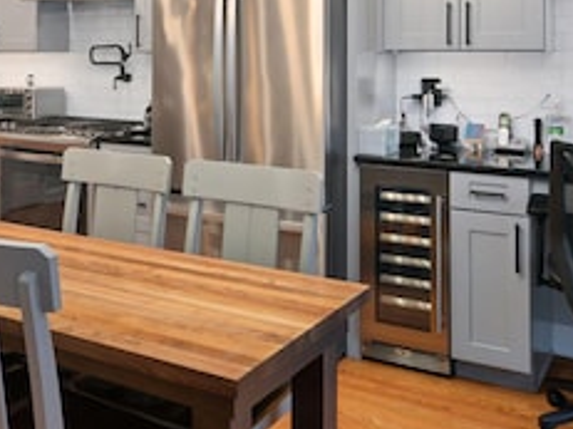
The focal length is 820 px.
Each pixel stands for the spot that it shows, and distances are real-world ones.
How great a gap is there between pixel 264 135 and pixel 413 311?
1025mm

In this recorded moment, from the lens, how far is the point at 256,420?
218cm

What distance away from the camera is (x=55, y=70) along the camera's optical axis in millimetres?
5464

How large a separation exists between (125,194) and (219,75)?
4.33ft

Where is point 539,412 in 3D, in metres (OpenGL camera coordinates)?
(0.96, -0.75, -3.58)

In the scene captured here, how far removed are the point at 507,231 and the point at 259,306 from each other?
196 cm

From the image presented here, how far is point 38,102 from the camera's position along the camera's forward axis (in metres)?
5.25

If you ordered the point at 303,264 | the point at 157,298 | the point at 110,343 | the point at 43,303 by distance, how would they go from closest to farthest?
the point at 43,303 → the point at 110,343 → the point at 157,298 → the point at 303,264

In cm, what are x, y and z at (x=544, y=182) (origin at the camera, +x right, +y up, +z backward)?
(102, 15, -361)

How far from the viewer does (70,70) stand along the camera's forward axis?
213 inches

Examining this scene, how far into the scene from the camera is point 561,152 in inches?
123

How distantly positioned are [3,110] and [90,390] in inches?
141

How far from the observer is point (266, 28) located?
3815 mm

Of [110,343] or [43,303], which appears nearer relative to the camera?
[43,303]

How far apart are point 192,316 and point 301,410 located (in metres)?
0.46

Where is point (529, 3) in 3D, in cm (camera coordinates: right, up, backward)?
(106, 95, -381)

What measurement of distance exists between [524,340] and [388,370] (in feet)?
1.97

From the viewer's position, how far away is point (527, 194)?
11.9 ft

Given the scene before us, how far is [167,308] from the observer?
1.92m

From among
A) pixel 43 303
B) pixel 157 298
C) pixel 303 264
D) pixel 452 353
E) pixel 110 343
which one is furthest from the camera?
pixel 452 353

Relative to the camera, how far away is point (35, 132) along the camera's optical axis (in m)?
4.79
